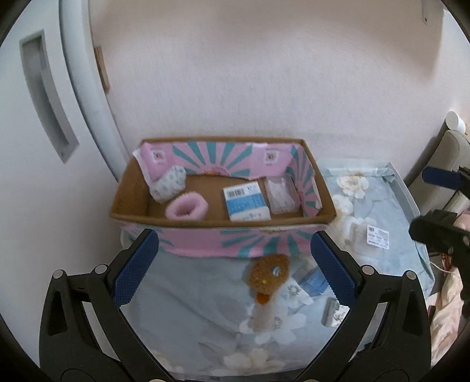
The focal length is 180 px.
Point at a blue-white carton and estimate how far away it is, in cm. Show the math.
Pixel: (246, 204)
Edges: (226, 208), (264, 200)
Size in the image = √((264 - 226)² + (208 - 200)²) = 39 px
Actual size ≈ 6.5 cm
Distance = focal length · actual size / size in the image = 180 · 6.5 / 39 = 30.0 cm
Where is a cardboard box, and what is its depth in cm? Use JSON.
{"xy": [129, 199], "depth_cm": 25.8}
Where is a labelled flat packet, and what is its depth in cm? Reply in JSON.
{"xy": [377, 236], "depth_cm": 28.3}
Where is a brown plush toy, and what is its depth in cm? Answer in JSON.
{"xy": [267, 274], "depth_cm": 24.6}
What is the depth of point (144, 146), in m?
0.301
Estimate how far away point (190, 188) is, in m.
0.351
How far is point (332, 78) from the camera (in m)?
0.206
